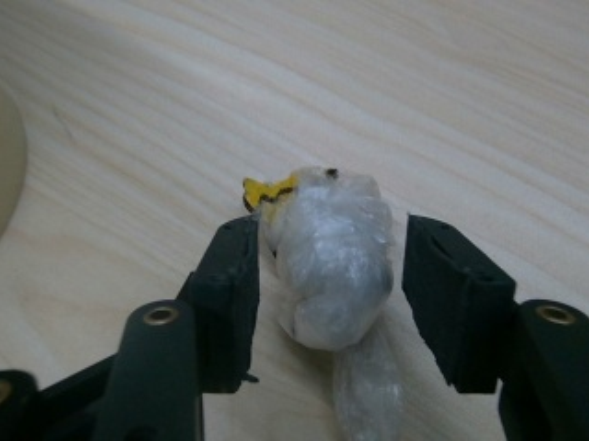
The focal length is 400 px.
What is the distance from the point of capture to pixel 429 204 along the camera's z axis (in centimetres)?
13.8

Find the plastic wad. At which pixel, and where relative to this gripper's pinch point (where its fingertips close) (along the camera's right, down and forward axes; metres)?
(332,256), offset (-0.002, -0.001, -0.028)

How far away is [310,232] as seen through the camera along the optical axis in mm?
89

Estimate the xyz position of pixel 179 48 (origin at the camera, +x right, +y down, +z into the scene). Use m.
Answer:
(-0.049, -0.073, 0.169)

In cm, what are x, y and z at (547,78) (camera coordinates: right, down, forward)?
(10.4, -5.8, 16.2)

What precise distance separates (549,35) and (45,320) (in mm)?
224

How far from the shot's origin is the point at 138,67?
6.49 inches

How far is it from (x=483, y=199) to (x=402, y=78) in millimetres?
60

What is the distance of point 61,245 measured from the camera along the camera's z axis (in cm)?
13.3

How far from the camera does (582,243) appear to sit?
0.133 metres

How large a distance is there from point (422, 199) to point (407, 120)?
0.112 ft

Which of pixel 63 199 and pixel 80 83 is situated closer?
pixel 63 199

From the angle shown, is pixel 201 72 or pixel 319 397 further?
pixel 201 72

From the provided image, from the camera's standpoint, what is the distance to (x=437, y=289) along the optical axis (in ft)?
0.269

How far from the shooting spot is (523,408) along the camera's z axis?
0.218ft

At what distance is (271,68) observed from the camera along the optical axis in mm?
164

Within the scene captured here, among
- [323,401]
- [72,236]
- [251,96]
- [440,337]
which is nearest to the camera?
[440,337]

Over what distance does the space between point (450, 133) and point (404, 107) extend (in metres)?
0.020
